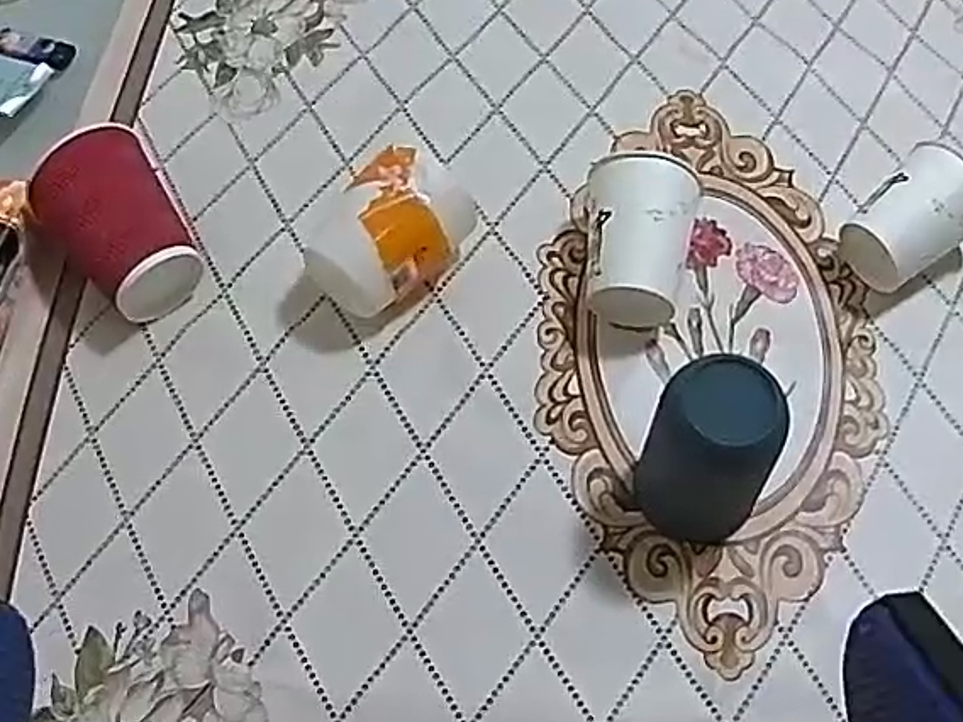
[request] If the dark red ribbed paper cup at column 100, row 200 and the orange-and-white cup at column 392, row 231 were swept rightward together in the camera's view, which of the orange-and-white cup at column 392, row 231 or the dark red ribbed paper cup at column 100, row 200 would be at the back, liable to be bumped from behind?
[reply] The dark red ribbed paper cup.
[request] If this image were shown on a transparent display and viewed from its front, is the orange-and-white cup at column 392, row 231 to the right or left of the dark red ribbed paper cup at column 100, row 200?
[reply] Right.
